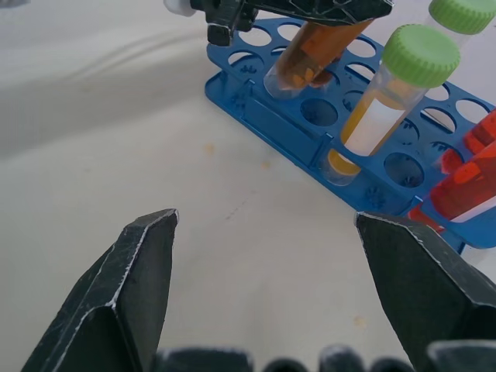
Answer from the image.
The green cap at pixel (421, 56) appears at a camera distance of 0.14 m.
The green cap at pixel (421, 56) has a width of 0.03 m.
